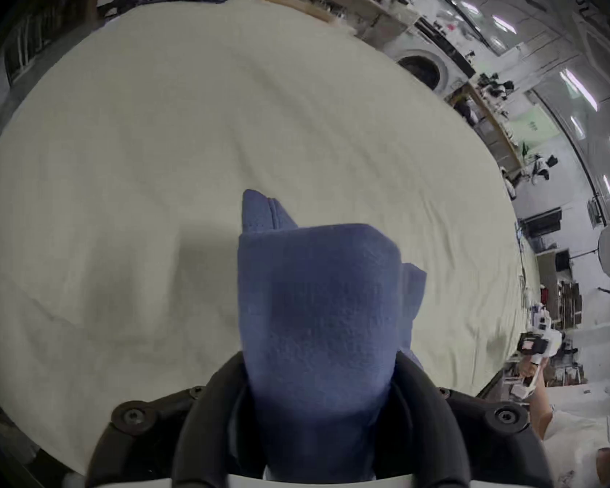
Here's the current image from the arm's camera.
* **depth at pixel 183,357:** 5 inches
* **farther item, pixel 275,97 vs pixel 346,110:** Pixel 346,110
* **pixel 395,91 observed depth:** 16 inches
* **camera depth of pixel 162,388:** 4 inches
